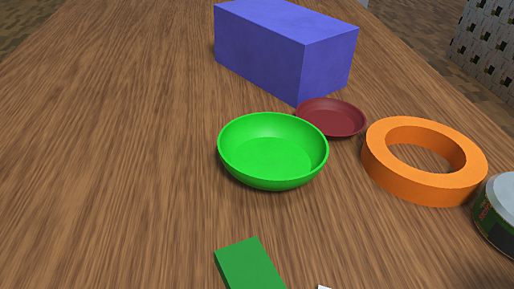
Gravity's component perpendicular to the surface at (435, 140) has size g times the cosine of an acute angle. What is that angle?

around 90 degrees

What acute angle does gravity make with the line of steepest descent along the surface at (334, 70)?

around 0 degrees

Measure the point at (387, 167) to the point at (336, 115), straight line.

around 5 inches

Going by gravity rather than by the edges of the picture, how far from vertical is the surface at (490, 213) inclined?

around 0 degrees

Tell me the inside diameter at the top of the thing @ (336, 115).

around 3 inches

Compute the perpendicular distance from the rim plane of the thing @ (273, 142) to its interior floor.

around 1 inch

